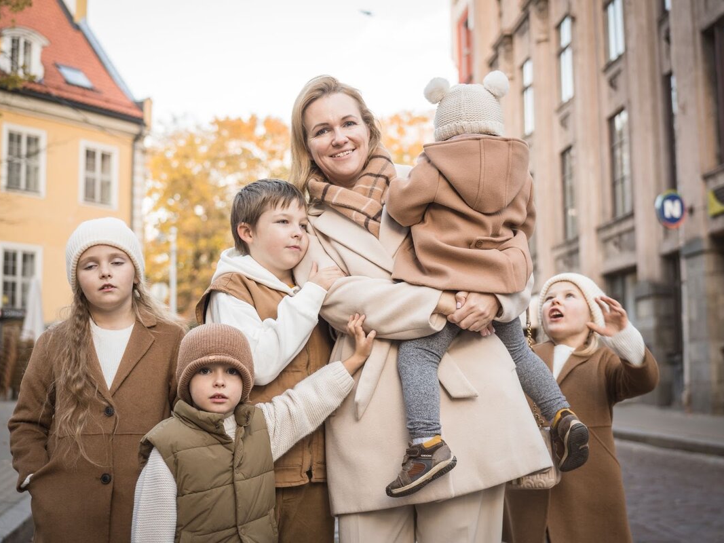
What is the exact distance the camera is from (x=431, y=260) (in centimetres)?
273

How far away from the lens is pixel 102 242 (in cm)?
328

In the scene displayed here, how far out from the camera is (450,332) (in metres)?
2.76

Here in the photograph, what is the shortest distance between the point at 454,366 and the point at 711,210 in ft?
47.5

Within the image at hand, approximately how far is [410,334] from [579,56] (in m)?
21.6

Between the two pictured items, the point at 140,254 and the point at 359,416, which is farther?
the point at 140,254

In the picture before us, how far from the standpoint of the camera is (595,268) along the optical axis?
21763 mm

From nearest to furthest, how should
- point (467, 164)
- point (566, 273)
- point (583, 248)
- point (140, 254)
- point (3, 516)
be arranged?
1. point (467, 164)
2. point (140, 254)
3. point (566, 273)
4. point (3, 516)
5. point (583, 248)

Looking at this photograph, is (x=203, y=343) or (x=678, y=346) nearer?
(x=203, y=343)

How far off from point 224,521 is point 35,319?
56.3 feet

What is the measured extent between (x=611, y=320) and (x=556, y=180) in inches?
877

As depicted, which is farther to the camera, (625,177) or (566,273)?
(625,177)

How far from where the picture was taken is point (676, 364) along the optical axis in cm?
1800

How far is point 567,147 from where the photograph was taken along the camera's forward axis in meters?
24.4

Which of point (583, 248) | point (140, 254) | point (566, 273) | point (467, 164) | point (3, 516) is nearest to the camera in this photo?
point (467, 164)

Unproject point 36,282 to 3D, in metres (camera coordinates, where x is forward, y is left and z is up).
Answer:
(19.02, 7.62, -0.26)

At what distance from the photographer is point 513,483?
9.85 ft

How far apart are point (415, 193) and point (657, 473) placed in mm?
7460

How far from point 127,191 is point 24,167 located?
12.3ft

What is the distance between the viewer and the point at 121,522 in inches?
125

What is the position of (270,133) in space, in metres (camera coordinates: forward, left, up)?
(38.64, 4.37, 6.59)

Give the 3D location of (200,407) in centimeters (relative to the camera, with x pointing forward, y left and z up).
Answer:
(285, 57, -48)

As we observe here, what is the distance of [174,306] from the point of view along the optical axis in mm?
32585
